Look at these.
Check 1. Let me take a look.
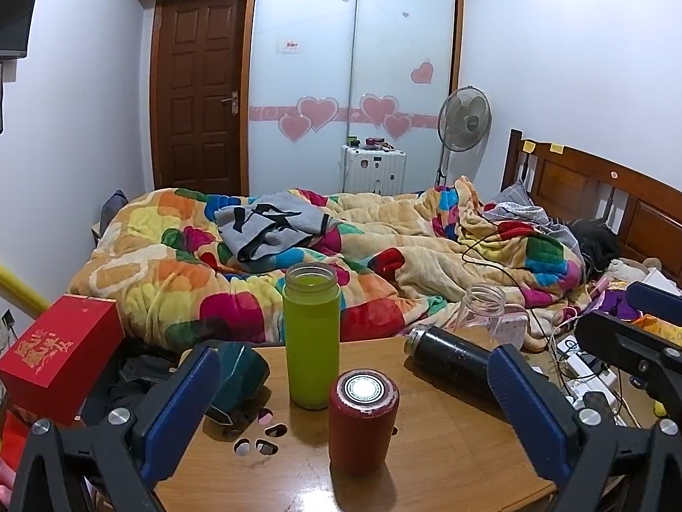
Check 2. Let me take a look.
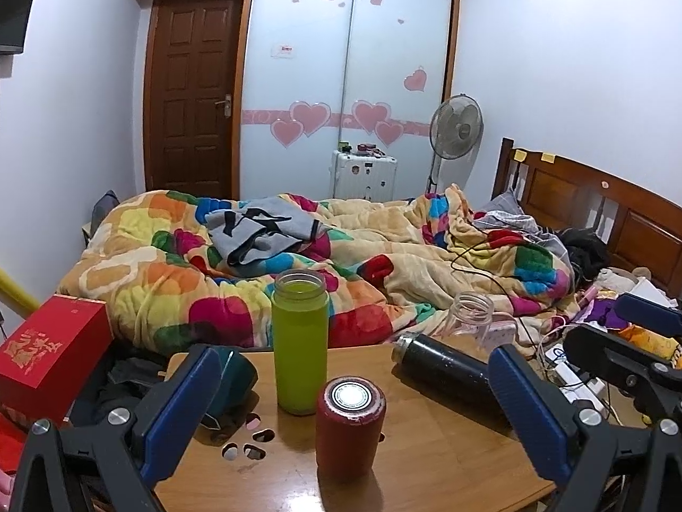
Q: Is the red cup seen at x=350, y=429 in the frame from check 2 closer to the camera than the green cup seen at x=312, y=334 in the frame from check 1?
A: yes
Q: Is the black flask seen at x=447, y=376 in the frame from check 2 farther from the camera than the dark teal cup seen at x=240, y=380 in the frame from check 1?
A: yes
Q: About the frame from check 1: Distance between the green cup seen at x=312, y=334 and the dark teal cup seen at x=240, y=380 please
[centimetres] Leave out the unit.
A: 10.8
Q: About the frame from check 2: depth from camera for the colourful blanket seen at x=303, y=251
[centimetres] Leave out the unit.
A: 93.0
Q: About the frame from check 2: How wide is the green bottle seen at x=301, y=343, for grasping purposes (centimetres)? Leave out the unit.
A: 6.0
